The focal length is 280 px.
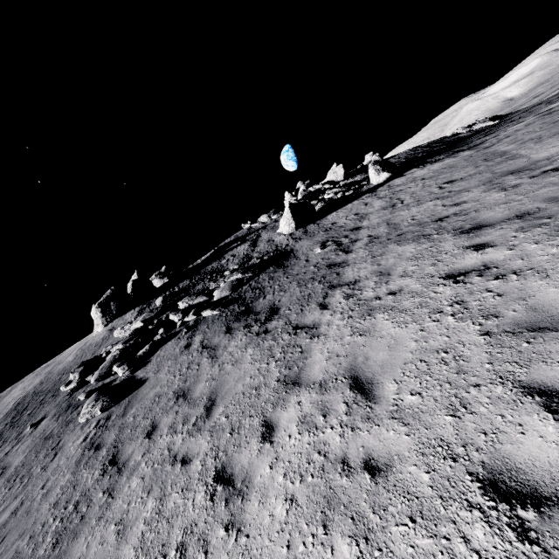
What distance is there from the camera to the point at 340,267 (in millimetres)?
10648

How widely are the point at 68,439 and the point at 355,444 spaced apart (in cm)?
1030

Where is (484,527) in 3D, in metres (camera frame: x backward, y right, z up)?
(-2.35, 1.72, -2.09)

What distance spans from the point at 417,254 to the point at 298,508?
255 inches

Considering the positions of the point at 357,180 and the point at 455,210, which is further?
the point at 357,180

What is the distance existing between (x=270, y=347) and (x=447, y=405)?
16.8 feet

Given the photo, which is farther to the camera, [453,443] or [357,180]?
[357,180]

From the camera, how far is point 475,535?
2.34m

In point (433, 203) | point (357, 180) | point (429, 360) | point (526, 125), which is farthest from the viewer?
point (357, 180)

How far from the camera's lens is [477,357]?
12.4 ft

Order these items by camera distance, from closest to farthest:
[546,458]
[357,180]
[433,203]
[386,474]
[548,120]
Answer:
[546,458], [386,474], [433,203], [548,120], [357,180]

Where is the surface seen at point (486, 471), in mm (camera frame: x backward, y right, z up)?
(-2660, 1966, -1825)

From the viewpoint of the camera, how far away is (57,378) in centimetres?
1547

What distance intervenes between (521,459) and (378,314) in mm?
3773

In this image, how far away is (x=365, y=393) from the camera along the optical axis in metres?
4.46

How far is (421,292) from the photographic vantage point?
5.97 metres

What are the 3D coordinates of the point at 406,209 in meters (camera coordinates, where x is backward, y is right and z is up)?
(-12.36, 5.62, 3.11)

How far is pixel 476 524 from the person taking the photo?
2.40 meters

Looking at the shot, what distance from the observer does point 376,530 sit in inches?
111

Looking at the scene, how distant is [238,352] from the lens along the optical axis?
8828mm

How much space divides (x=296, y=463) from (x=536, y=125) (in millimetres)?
18370

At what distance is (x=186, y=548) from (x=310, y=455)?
2214mm
